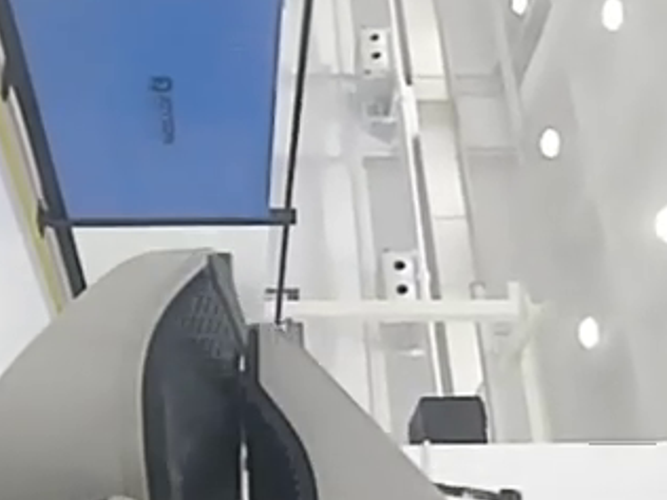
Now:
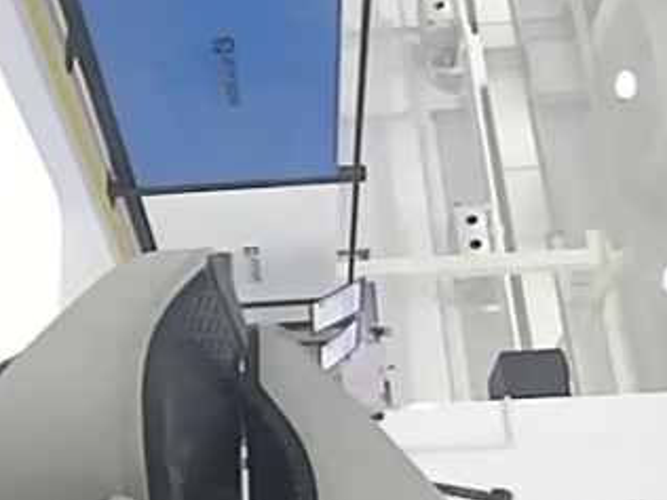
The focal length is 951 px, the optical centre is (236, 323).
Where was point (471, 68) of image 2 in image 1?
[404, 118]
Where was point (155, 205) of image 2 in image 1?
[85, 237]
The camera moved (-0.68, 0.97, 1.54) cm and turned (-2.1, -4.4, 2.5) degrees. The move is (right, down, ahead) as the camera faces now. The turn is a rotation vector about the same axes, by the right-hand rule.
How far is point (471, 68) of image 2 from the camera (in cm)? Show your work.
In image 1: (404, 118)
Lens distortion: small
Without the rotation = (404, 118) rotated by (2.1, 4.4, -2.5) degrees = (472, 69)
Disparity in x = 472 - 471 = 1 px, too small to triangulate
Depth ≈ 505.5 cm
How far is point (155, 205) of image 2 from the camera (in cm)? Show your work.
In image 1: (85, 237)
Lens distortion: small
Without the rotation = (85, 237) rotated by (2.1, 4.4, -2.5) degrees = (154, 208)
Disparity in y = 208 - 205 = 3 px, too small to triangulate
Depth ≈ 359.8 cm
